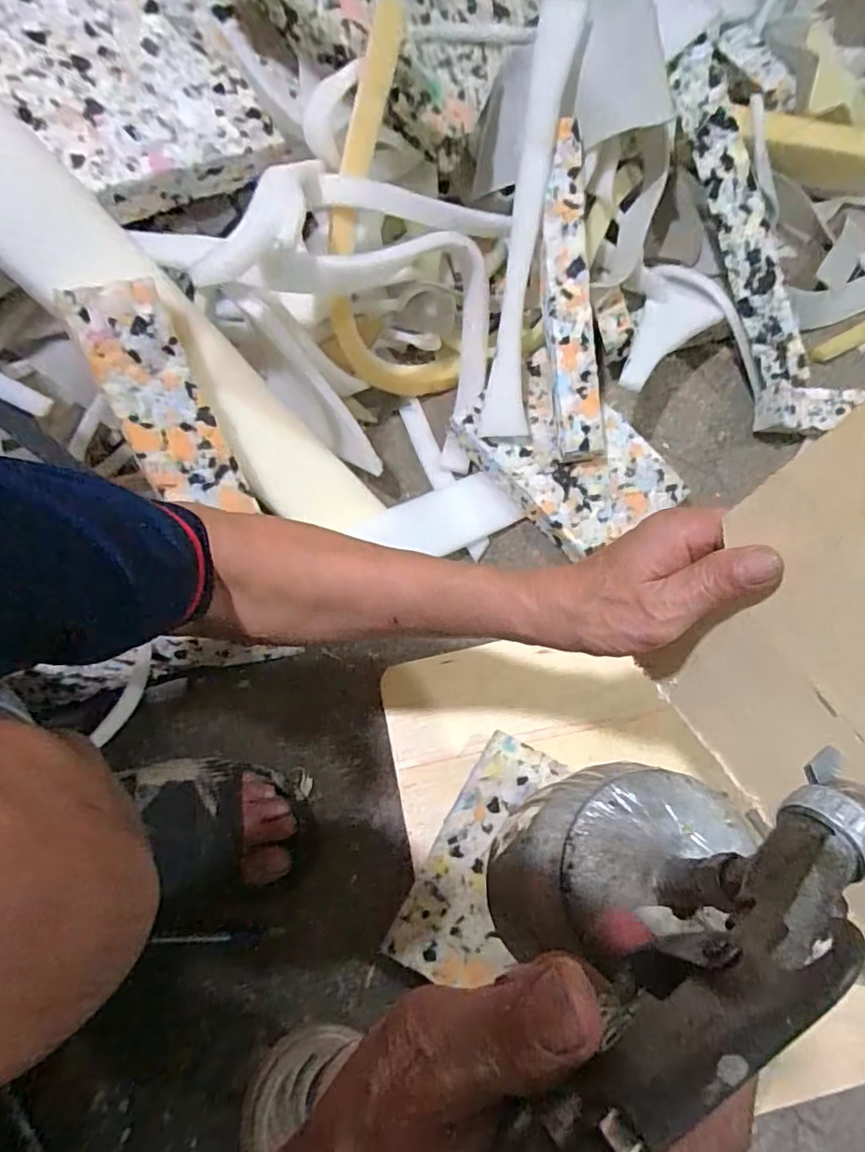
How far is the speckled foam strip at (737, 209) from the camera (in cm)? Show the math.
Edges: (688, 45), (797, 427)
Actual size ≈ 41.2 cm
Size in pixels = √((797 - 688)² + (427 - 45)²) = 397 px
Focal length ≈ 600 px
Depth = focal length × actual size / size in pixels = 600 × 41.2 / 397 = 62.3 cm
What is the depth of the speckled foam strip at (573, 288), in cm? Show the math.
Edges: (560, 118), (586, 460)
Actual size ≈ 32.9 cm
Size in pixels = √((586 - 560)² + (460 - 118)²) = 343 px
Depth = focal length × actual size / size in pixels = 600 × 32.9 / 343 = 57.6 cm
